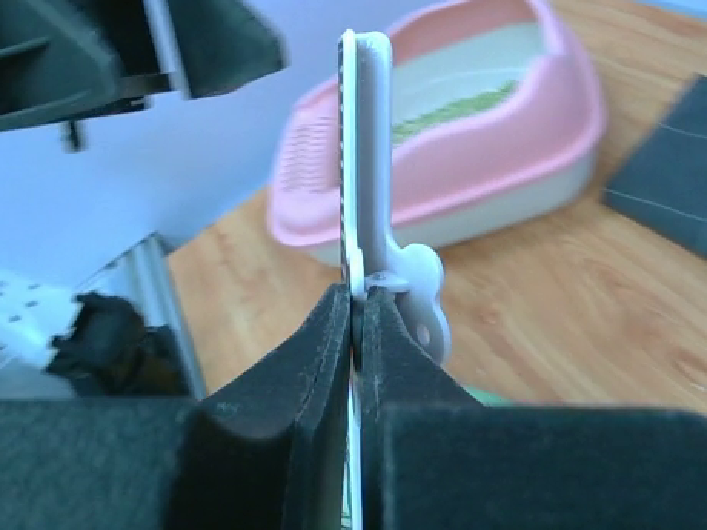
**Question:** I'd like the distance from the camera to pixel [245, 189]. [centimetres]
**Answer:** around 92.2cm

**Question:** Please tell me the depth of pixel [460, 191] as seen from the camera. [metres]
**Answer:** around 0.539m

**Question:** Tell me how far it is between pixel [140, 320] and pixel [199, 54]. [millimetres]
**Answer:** around 399mm

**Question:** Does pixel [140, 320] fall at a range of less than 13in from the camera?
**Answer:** nope

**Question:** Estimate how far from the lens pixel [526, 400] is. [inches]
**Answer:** around 19.0in

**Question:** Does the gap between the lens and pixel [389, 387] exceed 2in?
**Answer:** yep

